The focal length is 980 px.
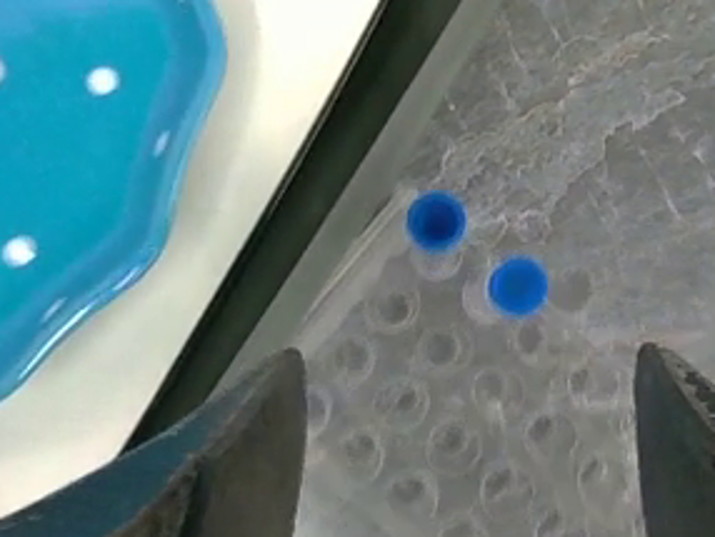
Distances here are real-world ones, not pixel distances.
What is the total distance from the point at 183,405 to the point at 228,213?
0.177ft

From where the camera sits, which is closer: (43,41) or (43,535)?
(43,535)

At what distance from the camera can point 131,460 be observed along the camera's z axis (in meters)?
0.106

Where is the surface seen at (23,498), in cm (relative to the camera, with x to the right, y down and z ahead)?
(-8.6, 6.0, 26.9)

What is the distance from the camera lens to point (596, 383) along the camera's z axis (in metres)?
0.296

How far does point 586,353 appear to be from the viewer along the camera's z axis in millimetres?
298

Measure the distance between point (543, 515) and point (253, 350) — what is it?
0.362 ft

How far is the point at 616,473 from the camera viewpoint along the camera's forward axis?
0.961ft

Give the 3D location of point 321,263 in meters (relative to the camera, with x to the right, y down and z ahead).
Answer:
(-0.008, -0.001, 0.243)

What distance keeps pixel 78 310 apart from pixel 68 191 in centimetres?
3.4

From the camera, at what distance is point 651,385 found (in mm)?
131

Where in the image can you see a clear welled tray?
(506, 463)

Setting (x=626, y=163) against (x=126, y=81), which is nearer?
(x=126, y=81)

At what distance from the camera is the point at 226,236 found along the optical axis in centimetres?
27.4

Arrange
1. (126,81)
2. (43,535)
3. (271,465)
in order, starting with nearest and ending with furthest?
(43,535) < (271,465) < (126,81)

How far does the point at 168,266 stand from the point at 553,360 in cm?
11.7

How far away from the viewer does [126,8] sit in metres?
0.261

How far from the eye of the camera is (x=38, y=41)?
10.34 inches
